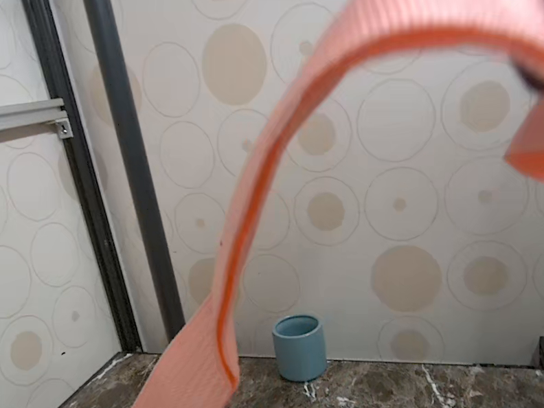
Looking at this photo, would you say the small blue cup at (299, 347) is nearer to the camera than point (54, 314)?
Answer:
Yes.
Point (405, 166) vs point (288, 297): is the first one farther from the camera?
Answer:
No.
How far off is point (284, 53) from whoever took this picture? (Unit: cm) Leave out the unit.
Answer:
69.7
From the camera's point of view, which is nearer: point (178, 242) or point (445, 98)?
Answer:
point (445, 98)
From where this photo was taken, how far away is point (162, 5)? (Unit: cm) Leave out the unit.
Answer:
73.8
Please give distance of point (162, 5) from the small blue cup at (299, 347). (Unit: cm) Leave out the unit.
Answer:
52.3
